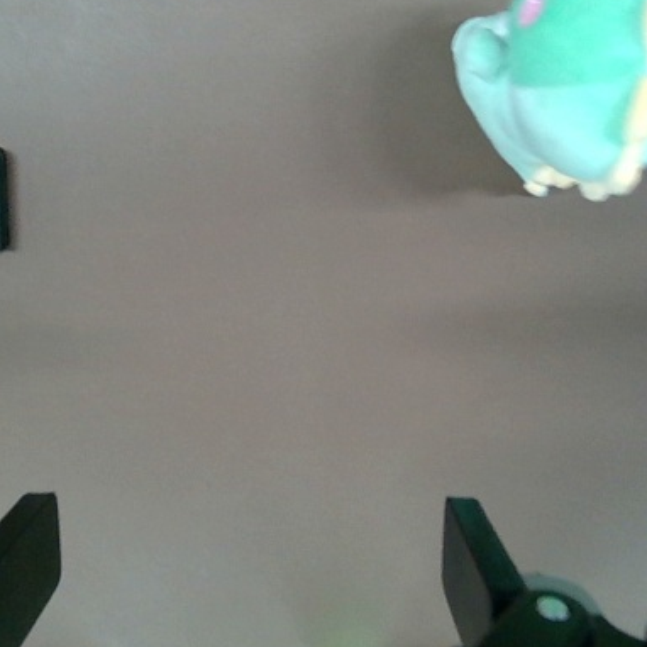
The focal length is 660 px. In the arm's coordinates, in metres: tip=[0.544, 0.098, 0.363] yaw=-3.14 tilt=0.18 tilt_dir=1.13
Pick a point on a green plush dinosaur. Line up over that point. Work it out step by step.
Green plush dinosaur: pixel (602, 55)
Where the gripper would land: (317, 223)
Error right in the picture ≈ 0.141 m
Error up in the picture ≈ 0.118 m
Picture right, in the arm's axes = (cos(yaw), sin(yaw)) = (cos(-3.14), sin(-3.14)) = (-1.000, -0.002)
Picture up, in the arm's axes = (-sin(yaw), cos(yaw)) = (0.002, -1.000)
Move = error right × picture right + error up × picture up = 0.141 × (-1.000, -0.002) + 0.118 × (0.002, -1.000) = (-0.141, -0.118) m
New position = tip + move = (0.544, 0.098) + (-0.141, -0.118) = (0.403, -0.020) m
Length of the move = √((-0.141)² + (-0.118)²) = 0.184 m
Lined up before the move (within 0.02 m)? 0.184 ≥ 0.02, so no
